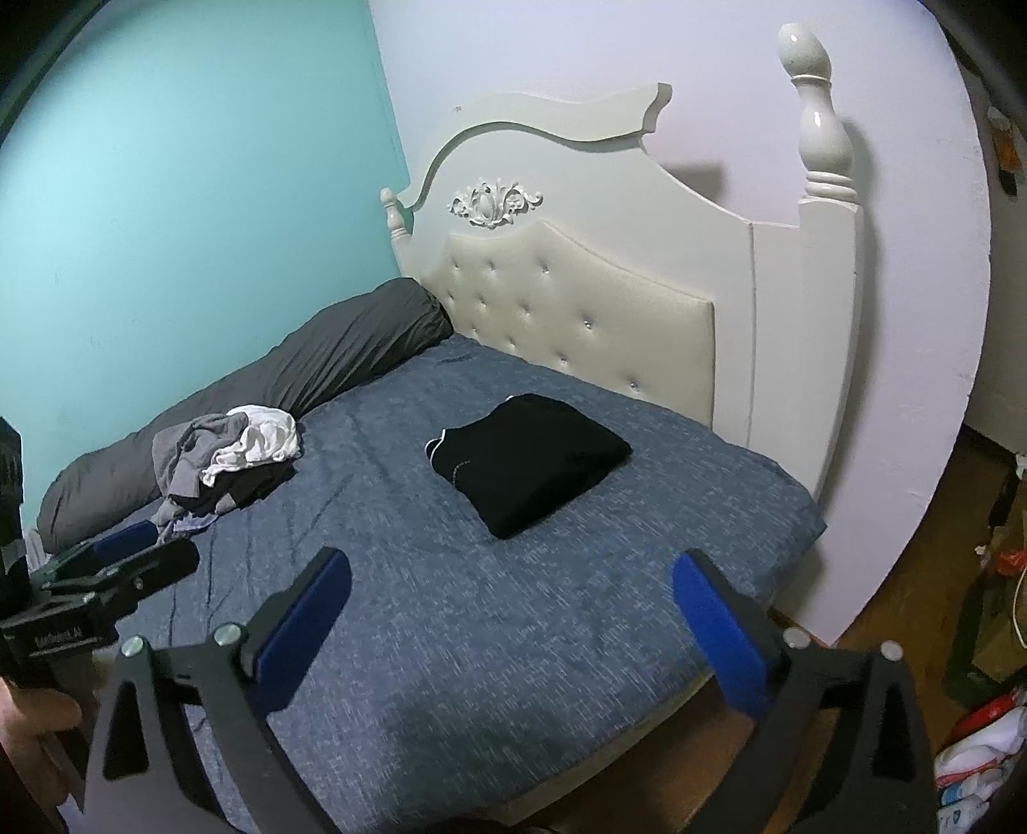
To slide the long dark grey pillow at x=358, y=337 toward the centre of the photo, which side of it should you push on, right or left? left
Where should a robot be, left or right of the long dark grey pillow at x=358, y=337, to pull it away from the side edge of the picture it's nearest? right
